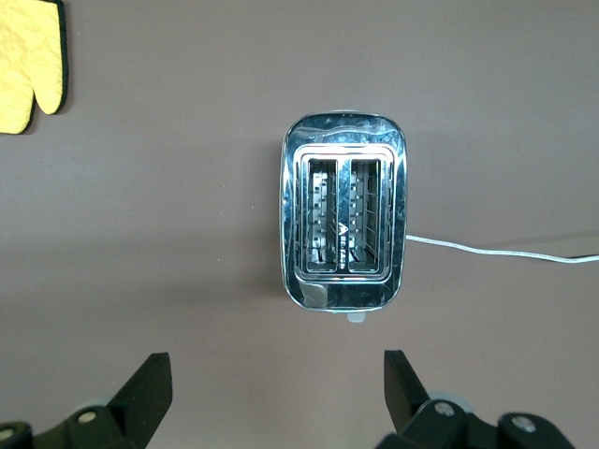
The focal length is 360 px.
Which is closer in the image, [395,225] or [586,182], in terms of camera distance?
[395,225]

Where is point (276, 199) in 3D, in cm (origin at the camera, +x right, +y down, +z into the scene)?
(-4.3, -4.5, 62.1)

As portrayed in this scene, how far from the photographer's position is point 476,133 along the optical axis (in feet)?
1.97

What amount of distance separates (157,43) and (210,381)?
0.60 meters

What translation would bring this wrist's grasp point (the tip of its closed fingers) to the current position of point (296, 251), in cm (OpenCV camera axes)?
(0.4, -2.9, 28.5)

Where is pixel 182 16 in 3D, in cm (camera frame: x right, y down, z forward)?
(-19.7, -34.5, 59.0)

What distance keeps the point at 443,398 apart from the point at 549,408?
0.641ft

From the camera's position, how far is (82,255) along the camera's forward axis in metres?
0.64

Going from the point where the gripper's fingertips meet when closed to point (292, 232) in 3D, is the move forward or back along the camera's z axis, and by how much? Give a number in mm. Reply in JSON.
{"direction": "forward", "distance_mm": 282}

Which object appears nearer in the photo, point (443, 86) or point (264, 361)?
point (443, 86)

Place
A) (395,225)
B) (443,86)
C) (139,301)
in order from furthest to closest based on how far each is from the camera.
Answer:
(139,301)
(443,86)
(395,225)

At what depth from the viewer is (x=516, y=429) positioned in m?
0.09

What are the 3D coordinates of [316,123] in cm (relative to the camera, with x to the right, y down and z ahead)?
(1.8, -12.1, 42.7)

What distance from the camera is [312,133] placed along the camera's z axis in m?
0.43

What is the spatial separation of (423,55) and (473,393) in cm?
59.9

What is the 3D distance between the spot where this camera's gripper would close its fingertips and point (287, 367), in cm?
53.0

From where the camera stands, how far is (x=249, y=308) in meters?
0.64

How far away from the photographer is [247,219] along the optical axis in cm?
62.6

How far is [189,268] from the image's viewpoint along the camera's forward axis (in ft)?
2.09

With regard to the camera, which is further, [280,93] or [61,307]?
[61,307]

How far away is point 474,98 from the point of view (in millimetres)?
595

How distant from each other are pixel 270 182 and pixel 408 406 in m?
0.53

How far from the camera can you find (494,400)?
65.5 centimetres

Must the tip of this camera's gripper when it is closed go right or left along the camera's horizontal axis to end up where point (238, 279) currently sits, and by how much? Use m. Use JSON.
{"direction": "left", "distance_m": 0.101}

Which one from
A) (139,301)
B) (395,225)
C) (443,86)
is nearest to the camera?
(395,225)

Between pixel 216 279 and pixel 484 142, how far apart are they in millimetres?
513

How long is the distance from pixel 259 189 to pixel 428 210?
290 millimetres
